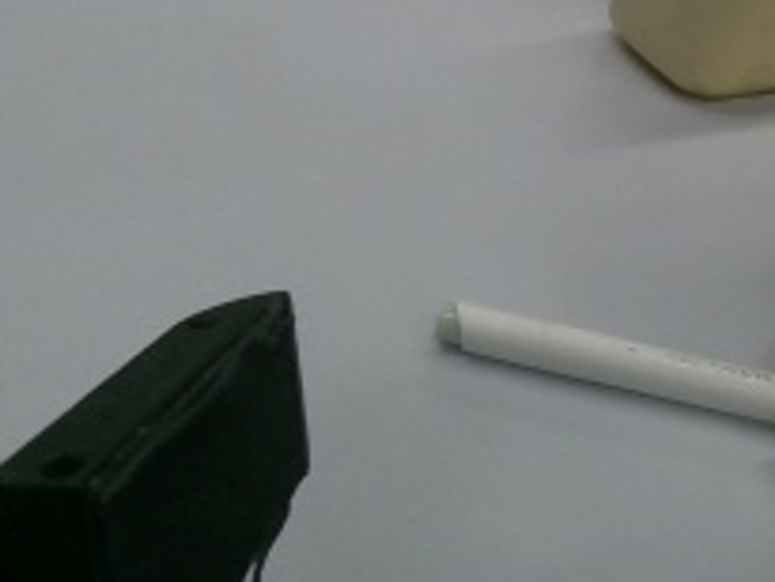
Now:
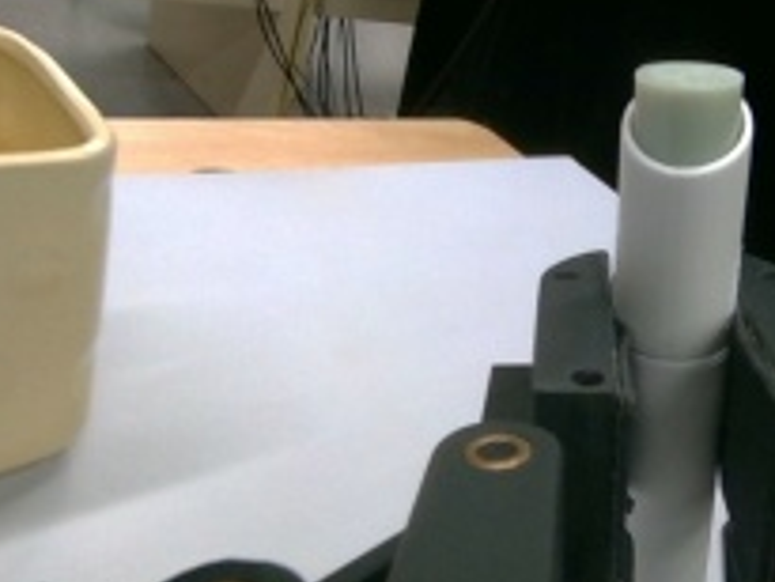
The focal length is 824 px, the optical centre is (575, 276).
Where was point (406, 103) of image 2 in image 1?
out of view
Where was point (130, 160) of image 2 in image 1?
out of view
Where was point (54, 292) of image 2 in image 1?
out of view
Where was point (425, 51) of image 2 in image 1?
out of view
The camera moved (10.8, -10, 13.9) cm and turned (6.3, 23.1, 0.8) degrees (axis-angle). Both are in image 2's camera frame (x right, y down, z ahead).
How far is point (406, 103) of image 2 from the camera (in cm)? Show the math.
In image 1: out of view, so can't triangulate
Depth ~ 154.7 cm
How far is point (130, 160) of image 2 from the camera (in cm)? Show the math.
In image 1: out of view, so can't triangulate
Depth ~ 44.1 cm
